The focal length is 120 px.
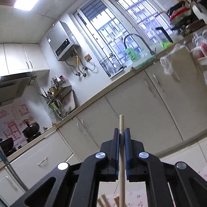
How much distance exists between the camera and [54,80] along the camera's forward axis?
63.08 inches

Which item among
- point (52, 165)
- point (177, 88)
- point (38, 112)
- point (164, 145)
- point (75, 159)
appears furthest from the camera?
point (38, 112)

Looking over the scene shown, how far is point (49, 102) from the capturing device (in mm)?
1650

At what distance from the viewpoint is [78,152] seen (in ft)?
4.11

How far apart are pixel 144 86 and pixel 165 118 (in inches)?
10.62

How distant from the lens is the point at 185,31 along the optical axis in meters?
0.56

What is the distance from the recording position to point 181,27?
59.0 centimetres

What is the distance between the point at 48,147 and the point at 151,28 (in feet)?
5.67

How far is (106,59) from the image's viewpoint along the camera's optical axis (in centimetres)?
136.8

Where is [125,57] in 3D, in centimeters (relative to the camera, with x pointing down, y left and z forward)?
(-53.7, -24.2, 130.0)

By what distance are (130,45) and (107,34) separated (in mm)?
347

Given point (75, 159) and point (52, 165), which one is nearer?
point (52, 165)

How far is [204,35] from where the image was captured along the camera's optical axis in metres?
0.39

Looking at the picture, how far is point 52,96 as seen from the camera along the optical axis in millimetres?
1632

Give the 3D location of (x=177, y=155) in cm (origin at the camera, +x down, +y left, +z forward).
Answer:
(39.5, -53.1, 70.1)

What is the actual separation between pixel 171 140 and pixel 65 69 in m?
1.52

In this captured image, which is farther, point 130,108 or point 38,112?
point 38,112
